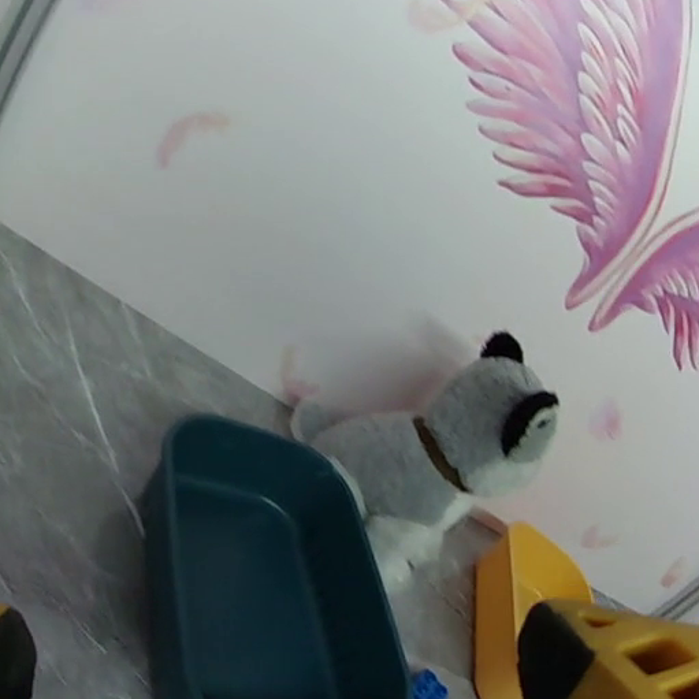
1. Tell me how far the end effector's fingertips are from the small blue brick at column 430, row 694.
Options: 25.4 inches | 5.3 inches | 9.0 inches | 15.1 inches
15.1 inches
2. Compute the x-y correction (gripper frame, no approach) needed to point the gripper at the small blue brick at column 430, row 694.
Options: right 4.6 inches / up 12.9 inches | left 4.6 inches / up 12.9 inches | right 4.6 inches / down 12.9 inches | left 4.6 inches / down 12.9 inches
right 4.6 inches / down 12.9 inches
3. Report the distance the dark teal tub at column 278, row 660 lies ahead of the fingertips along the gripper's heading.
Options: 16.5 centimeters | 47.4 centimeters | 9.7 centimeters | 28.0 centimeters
16.5 centimeters
